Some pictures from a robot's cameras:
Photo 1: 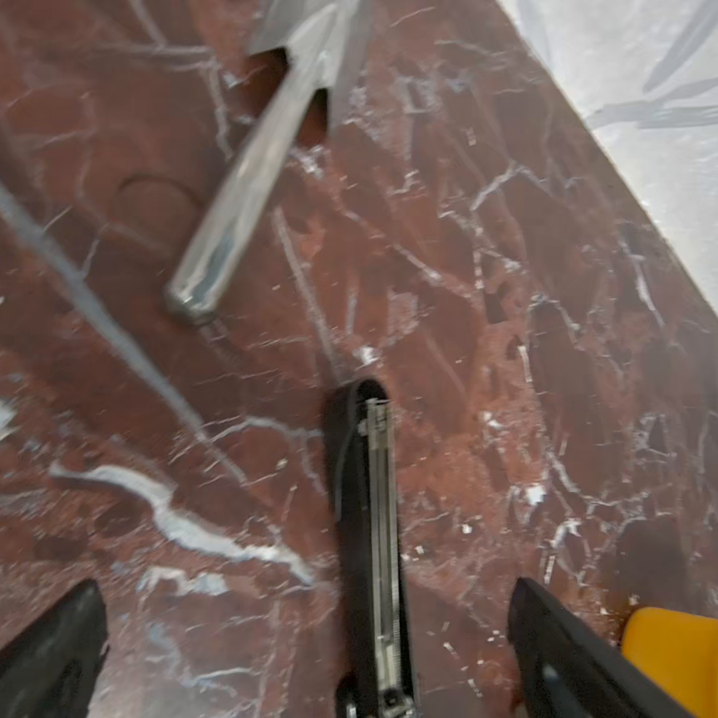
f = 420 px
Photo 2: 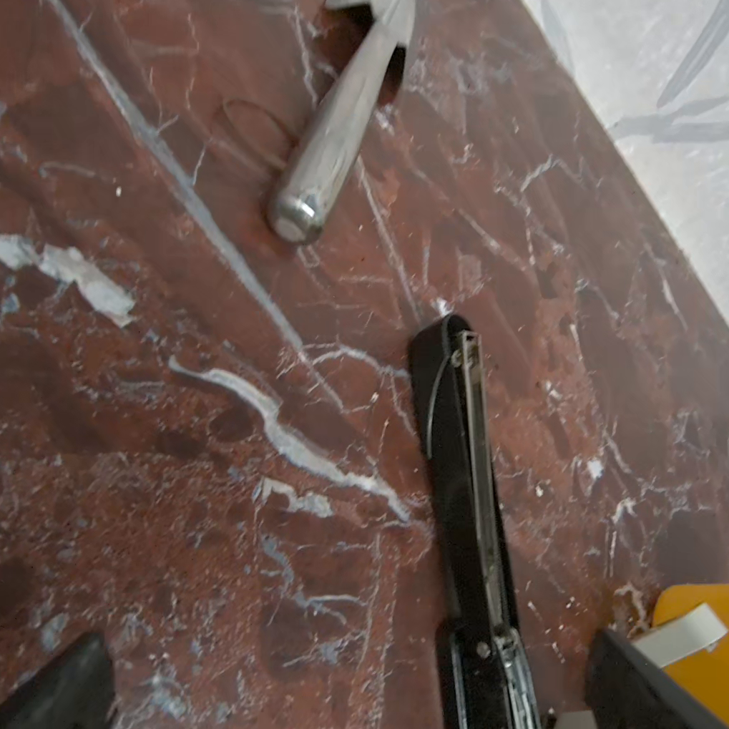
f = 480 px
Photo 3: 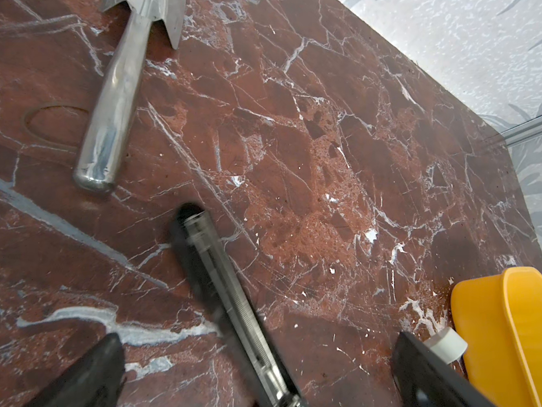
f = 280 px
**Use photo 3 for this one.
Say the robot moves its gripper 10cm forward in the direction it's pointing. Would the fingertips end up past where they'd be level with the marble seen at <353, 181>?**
no

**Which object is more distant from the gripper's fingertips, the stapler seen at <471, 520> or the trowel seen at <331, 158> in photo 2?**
trowel

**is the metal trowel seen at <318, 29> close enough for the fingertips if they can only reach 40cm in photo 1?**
yes

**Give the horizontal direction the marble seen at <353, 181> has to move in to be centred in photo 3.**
left

